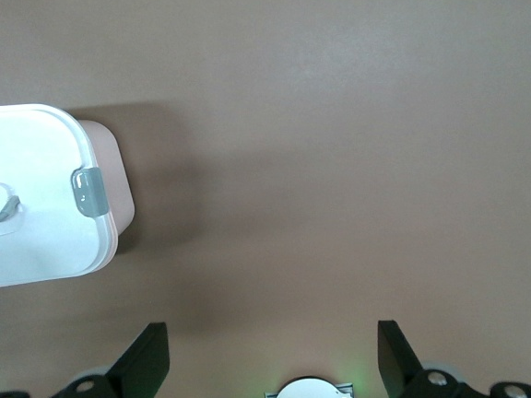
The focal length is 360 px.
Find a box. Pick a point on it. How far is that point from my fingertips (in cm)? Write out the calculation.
Where the fingertips would meet: at (273, 327), depth ≈ 16.4 cm
Box: at (118, 196), depth ≈ 55.2 cm
Ahead = object depth - fingertip depth = 55.2 - 16.4 = 38.8 cm
Right of the fingertips ≈ -26.7 cm
Down from the fingertips ≈ -6.1 cm
Distance = √(ahead² + right² + down²) = √(38.8² + (-26.7)² + (-6.1)²) = 47.5 cm
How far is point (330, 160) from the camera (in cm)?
61.6
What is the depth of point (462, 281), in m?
0.68
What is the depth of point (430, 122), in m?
0.60
